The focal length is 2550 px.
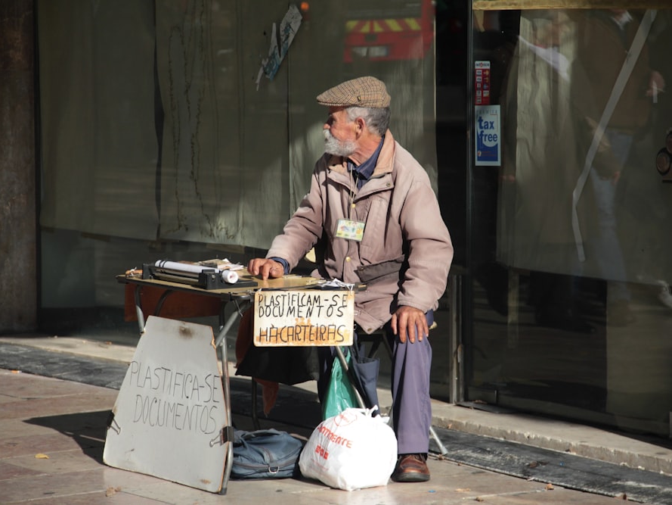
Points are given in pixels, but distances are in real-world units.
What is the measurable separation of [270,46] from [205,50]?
105 cm

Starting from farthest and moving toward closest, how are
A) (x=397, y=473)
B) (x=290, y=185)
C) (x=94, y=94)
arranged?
(x=94, y=94), (x=290, y=185), (x=397, y=473)

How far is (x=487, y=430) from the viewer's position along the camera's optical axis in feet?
40.6

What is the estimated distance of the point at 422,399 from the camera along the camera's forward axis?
35.4 ft

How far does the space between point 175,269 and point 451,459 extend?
168cm

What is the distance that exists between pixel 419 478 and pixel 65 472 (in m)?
1.54

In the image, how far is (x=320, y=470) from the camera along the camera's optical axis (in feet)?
34.5

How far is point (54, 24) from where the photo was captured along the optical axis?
1827cm

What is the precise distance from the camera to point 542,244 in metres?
12.8

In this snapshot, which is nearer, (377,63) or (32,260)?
(377,63)

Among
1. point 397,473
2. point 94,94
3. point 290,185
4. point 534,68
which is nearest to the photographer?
point 397,473

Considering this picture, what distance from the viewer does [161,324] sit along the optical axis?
433 inches

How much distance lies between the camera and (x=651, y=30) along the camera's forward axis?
1169 cm

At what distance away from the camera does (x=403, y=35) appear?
13.8 metres

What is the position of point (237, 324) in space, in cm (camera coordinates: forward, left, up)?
(1663, 64, -47)

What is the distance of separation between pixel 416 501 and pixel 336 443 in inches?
17.2

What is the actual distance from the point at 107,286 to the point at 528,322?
5.76m

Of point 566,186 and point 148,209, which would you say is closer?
point 566,186

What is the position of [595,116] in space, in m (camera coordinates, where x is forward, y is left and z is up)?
(12.27, -1.25, 0.65)

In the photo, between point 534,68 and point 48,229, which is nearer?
point 534,68

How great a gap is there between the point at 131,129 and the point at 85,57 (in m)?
0.81

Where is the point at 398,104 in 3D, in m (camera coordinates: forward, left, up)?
(13.85, -0.34, 0.80)

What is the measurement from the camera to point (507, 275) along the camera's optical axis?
1316cm
